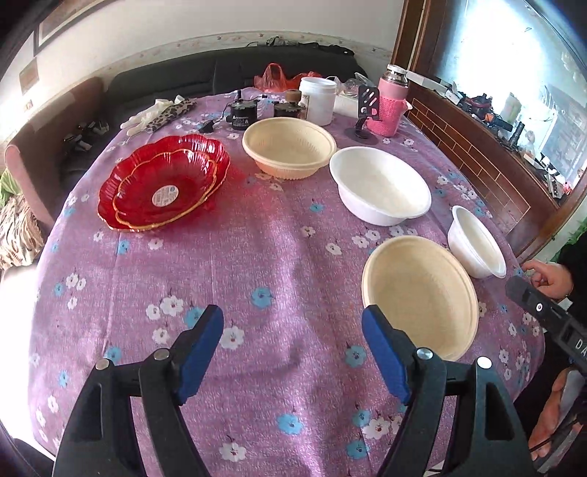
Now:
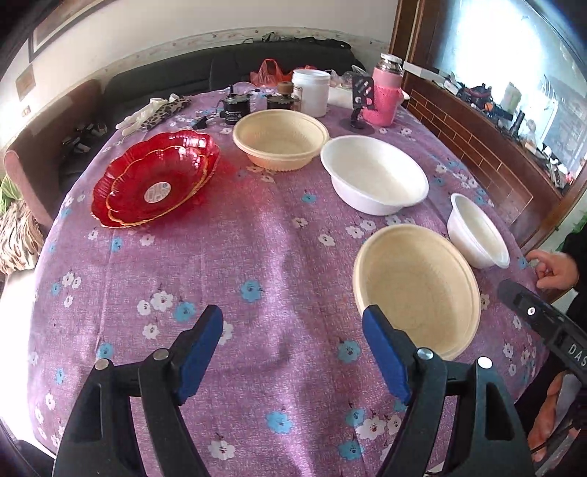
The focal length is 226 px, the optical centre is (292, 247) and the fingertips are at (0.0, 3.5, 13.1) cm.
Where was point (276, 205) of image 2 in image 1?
[285, 214]
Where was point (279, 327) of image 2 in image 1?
[289, 333]
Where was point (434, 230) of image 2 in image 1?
[435, 241]
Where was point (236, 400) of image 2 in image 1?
[247, 404]
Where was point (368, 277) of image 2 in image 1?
[374, 286]
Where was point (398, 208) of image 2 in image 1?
[402, 219]
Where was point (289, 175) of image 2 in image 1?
[297, 183]
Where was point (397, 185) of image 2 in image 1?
[401, 196]
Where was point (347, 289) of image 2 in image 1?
[354, 296]
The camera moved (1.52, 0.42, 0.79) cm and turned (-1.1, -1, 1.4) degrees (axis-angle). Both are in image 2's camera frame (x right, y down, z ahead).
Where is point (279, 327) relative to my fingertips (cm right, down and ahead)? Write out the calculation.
Same point in image 1: (289, 333)
Lens distortion: too large to triangulate
Estimated depth ≈ 19.6 cm
Right of the camera ≈ -1.3 cm
Down from the camera ≈ 7.3 cm
From the fingertips = (right, down, depth) − fingertips = (-1.3, 7.3, 19.6) − (0.0, 3.5, 13.1) = (-1.3, 3.8, 6.5) cm
Would the fingertips close on that exact spot? no
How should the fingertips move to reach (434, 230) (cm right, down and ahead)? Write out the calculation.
Same point in image 1: (435, 241)
Lens distortion: too large to triangulate
Estimated depth ≈ 27.0 cm
Right of the camera ≈ 19.8 cm
Down from the camera ≈ -2.4 cm
From the fingertips = (right, down, depth) − fingertips = (19.8, -2.4, 27.0) − (0.0, 3.5, 13.1) = (19.8, -5.9, 13.9) cm
Would the fingertips close on that exact spot? no
